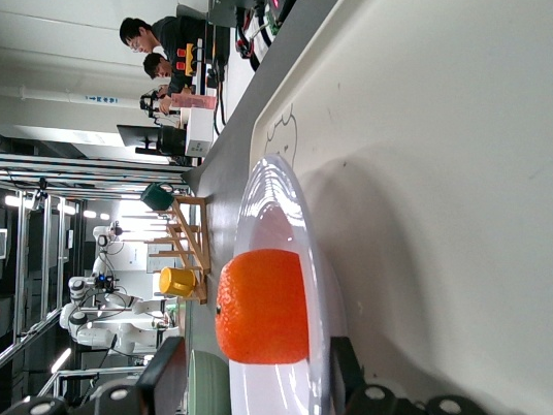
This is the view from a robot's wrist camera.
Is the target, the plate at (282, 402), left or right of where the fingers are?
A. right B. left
A.
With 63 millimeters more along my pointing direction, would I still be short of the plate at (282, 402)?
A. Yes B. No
A.
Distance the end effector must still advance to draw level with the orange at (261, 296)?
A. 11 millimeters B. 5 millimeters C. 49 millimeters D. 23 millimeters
C.
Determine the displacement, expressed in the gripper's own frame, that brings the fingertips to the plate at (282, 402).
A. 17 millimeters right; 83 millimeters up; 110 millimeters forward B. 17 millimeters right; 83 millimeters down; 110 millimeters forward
B.
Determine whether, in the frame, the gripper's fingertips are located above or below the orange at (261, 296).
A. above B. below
B.
